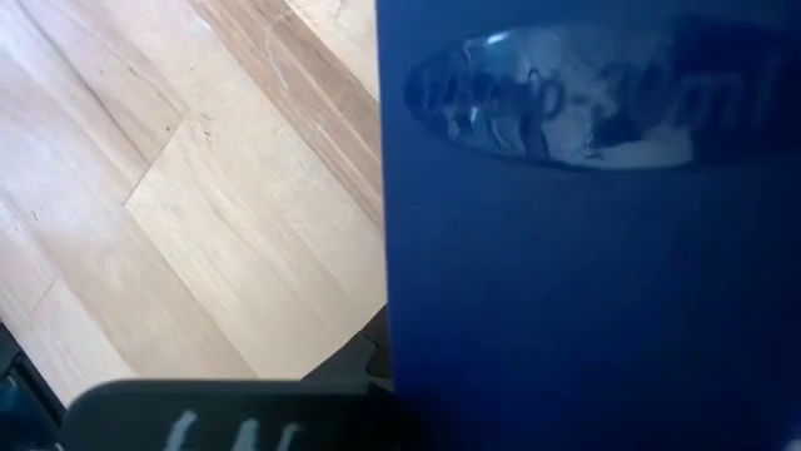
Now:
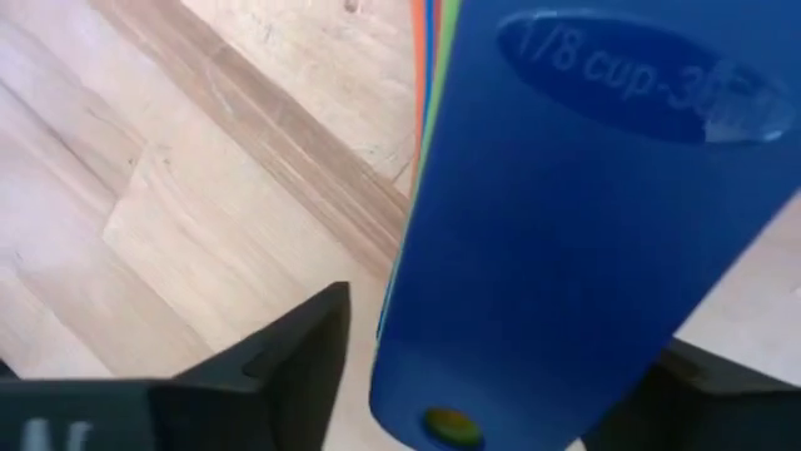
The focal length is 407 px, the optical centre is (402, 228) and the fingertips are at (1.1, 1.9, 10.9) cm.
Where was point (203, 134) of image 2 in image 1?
[252, 108]
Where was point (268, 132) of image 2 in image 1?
[325, 114]
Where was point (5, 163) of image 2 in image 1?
[34, 115]
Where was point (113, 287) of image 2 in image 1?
[130, 260]
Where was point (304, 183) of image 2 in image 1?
[360, 177]
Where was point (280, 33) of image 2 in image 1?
[355, 7]
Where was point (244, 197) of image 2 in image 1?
[289, 183]
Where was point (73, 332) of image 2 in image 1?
[82, 304]
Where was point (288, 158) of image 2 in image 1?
[345, 147]
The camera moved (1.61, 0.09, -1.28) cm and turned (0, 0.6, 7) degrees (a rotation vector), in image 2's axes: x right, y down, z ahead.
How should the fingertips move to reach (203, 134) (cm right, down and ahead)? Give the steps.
Same point in image 1: (252, 108)
Lens distortion: small
Without the rotation = (252, 108) rotated by (0, -0.6, -7) degrees = (234, 127)
Shift in x = 234 − 203 = 31 px
Pixels from centre = 234 − 402 = -168 px
Depth = (focal length × move right − pixels from centre × move ahead) / shift = (407 × 1.61 − (-168) × (-1.28)) / 31 = (655.27 − 215.04) / 31 = 440.23 / 31 = 14.2 cm
Right of the camera = (x − centre x) × depth / focal length = (203 − 402) × 14.2 / 407 = -6.9 cm
Down from the camera = (y − centre y) × depth / focal length = (134 − 228) × 14.2 / 407 = -3.3 cm
Offset = (right, down, depth) − fingertips = (-6.9, -3.3, 14.2) − (1.1, 1.9, 10.9) = (-8.0, -5.2, 3.3) cm
Between the fingers? no
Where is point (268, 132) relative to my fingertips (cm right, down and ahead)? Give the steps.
Same point in image 1: (325, 114)
Lens distortion: small
Without the rotation = (325, 114) rotated by (0, -0.6, -7) degrees = (307, 124)
Shift in x = 307 − 268 = 39 px
Pixels from centre = 307 − 402 = -95 px
Depth = (focal length × move right − pixels from centre × move ahead) / shift = (407 × 1.61 − (-95) × (-1.28)) / 39 = (655.27 − 121.6) / 39 = 533.67 / 39 = 13.7 cm
Right of the camera = (x − centre x) × depth / focal length = (268 − 402) × 13.7 / 407 = -4.5 cm
Down from the camera = (y − centre y) × depth / focal length = (132 − 228) × 13.7 / 407 = -3.2 cm
Offset = (right, down, depth) − fingertips = (-4.5, -3.2, 13.7) − (1.1, 1.9, 10.9) = (-5.6, -5.1, 2.8) cm
Between the fingers? no
